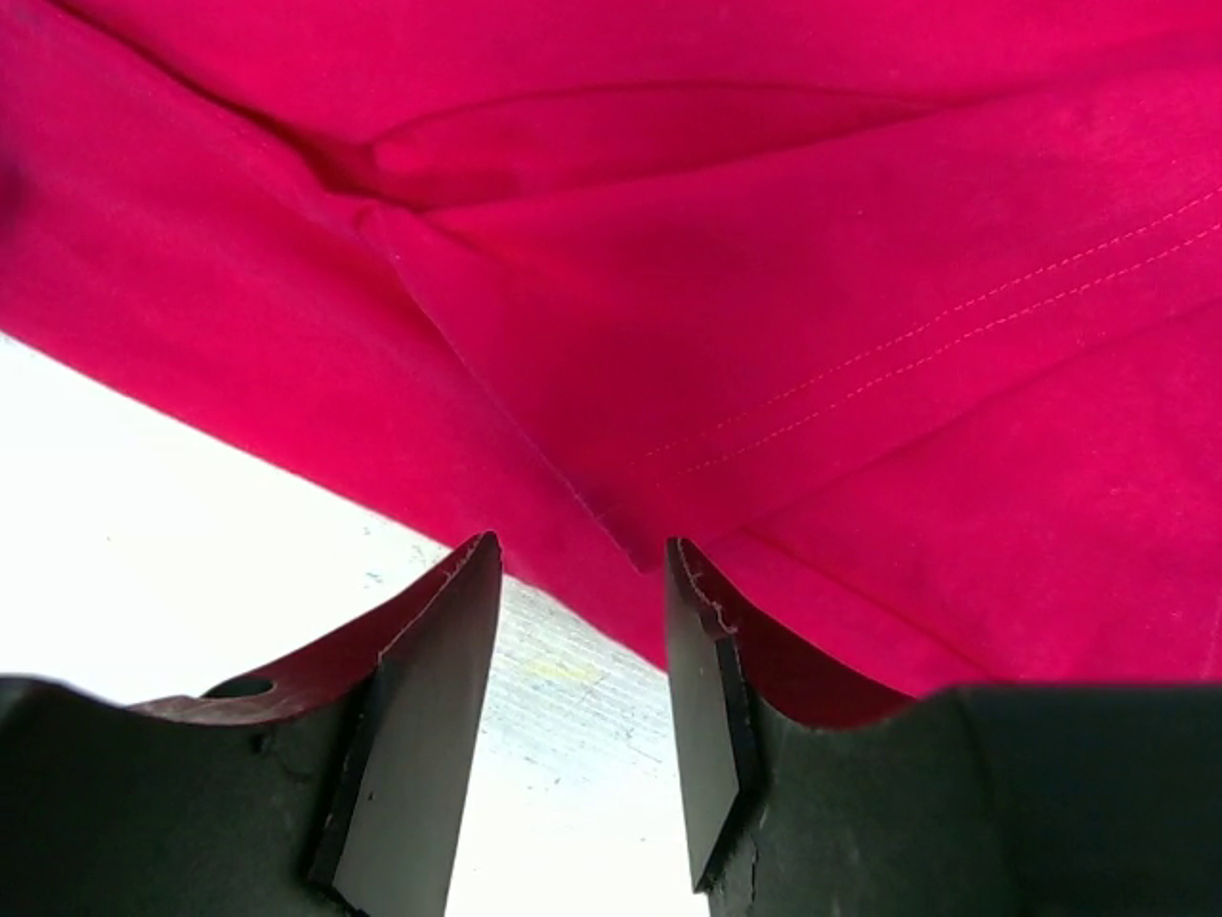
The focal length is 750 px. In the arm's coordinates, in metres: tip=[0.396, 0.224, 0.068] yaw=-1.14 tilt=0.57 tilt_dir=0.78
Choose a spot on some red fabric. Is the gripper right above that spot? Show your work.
Red fabric: pixel (829, 291)
Going straight down, the gripper lands at: (621, 482)
Gap right in the image: about 0.045 m
Gap up in the image: about 0.048 m
Image right, in the arm's axes = (cos(yaw), sin(yaw)) = (cos(-1.14), sin(-1.14)) = (0.418, -0.909)
Image up, in the arm's axes = (-sin(yaw), cos(yaw)) = (0.909, 0.418)
Move = gap right * image right + gap up * image up = 0.045 * (0.418, -0.909) + 0.048 * (0.909, 0.418) = (0.062, -0.021) m
Goal = tip + move = (0.396, 0.224) + (0.062, -0.021) = (0.458, 0.203) m
Distance to move = sqrt(0.062^2 + (-0.021)^2) = 0.065 m
Lined up (within 0.02 m)? 0.065 >= 0.02, so no
